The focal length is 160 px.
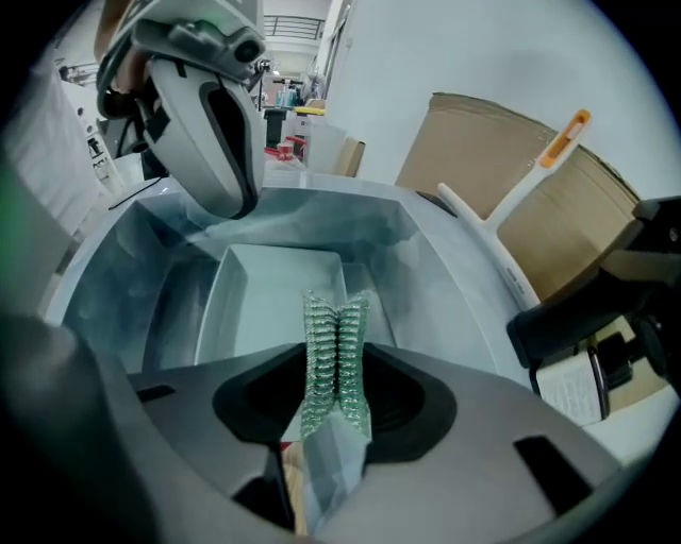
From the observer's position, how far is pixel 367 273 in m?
0.282

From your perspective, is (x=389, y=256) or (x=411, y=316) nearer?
(x=411, y=316)

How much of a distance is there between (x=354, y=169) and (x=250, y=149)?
2.464ft

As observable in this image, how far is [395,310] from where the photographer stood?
0.700 feet

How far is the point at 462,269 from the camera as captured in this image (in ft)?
0.463

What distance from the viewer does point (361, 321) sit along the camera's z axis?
0.337 ft

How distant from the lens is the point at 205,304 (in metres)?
0.174

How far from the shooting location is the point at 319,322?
0.100 metres

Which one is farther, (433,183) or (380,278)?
(433,183)

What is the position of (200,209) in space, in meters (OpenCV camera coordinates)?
(-0.161, -0.067, 0.146)

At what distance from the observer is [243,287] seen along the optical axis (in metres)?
0.208

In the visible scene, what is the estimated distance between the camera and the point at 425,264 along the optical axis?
16.1 centimetres

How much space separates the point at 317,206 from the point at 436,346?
205 millimetres

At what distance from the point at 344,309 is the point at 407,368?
56 mm

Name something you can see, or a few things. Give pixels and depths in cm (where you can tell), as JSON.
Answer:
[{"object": "green mesh scrubber", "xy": [335, 346]}, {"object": "pale rectangular pan", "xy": [266, 298], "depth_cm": 21.0}]

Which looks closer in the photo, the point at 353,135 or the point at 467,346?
the point at 467,346

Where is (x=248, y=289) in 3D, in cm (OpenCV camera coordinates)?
(-12.8, 3.2, 20.9)

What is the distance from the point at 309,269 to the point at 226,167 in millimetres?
174
